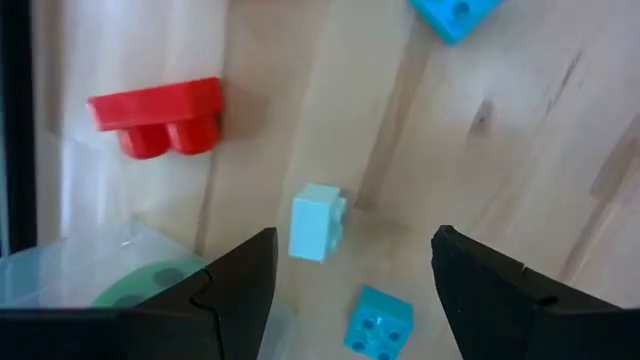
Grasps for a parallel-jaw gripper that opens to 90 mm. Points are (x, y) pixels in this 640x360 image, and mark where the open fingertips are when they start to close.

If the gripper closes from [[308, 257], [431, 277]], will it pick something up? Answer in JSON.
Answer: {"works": false, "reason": "slips"}

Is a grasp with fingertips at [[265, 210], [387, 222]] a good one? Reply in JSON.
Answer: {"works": true}

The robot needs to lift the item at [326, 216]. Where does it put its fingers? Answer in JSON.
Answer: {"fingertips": [[284, 208], [364, 221]]}

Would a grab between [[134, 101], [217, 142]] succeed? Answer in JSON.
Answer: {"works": false, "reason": "too_narrow"}

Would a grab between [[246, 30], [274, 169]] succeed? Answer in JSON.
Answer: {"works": false, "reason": "misses"}

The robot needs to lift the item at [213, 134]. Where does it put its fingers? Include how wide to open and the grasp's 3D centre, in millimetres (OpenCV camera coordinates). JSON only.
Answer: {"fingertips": [[162, 71], [187, 169]], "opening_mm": 58, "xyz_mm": [-88, -36, 191]}

